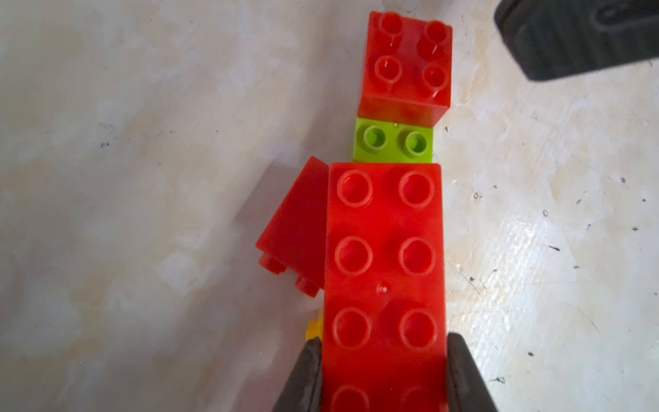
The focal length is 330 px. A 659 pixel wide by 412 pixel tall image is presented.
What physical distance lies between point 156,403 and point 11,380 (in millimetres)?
54

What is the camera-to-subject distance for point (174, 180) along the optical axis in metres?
0.163

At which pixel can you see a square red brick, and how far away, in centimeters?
[408, 64], 11.0 centimeters

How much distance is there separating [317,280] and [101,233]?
0.328 feet

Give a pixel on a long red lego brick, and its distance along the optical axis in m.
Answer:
(382, 279), 0.085 m

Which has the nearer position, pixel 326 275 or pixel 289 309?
pixel 326 275

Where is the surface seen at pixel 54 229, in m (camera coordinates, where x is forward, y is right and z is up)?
(0.159, -0.114, -0.008)

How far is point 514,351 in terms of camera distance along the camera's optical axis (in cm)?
15.4

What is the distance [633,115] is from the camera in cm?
17.1

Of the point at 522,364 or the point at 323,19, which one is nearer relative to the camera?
the point at 522,364

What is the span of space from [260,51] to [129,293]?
120 mm

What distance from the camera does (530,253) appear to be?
0.160 m

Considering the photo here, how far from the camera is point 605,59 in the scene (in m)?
0.057

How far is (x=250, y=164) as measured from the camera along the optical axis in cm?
16.4

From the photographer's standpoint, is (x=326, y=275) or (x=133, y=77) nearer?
(x=326, y=275)

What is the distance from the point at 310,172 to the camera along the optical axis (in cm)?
13.2

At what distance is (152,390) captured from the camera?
152 mm

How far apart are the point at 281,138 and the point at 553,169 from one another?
0.483 feet

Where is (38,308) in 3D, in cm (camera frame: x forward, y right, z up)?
(15.5, -11.5, -3.7)
